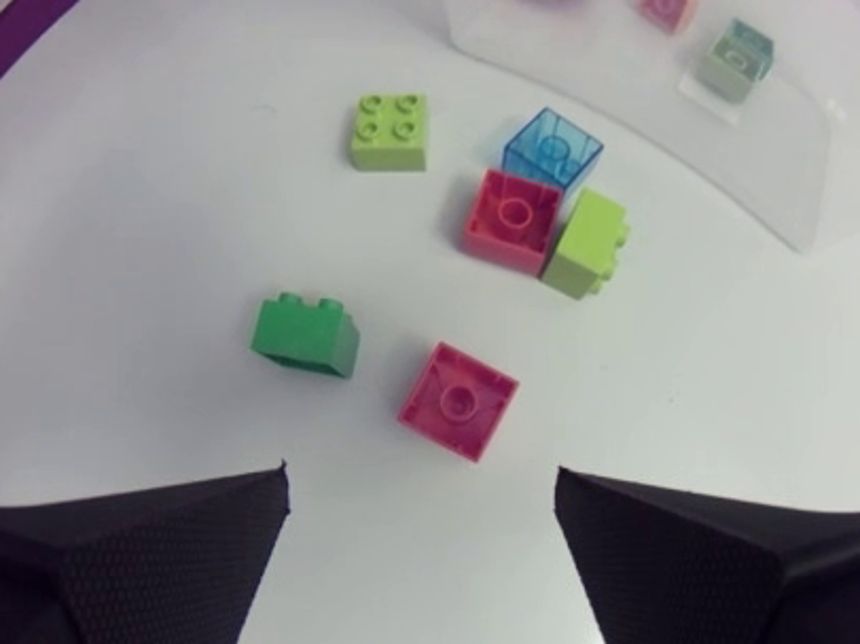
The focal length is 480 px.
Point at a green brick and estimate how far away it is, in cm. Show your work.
Pixel: (306, 333)
Opposite edges: (300, 367), (313, 301)
Size in the image = √((313 - 300)² + (367 - 301)²) = 67 px
Physical size ≈ 2.4 cm
Depth = focal length × physical size / size in the image = 480 × 2.4 / 67 = 17.2 cm
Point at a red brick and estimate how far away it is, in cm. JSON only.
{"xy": [458, 397], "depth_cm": 17.2}
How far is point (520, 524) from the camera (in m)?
0.177
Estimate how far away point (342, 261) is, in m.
0.202
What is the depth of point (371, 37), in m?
0.229
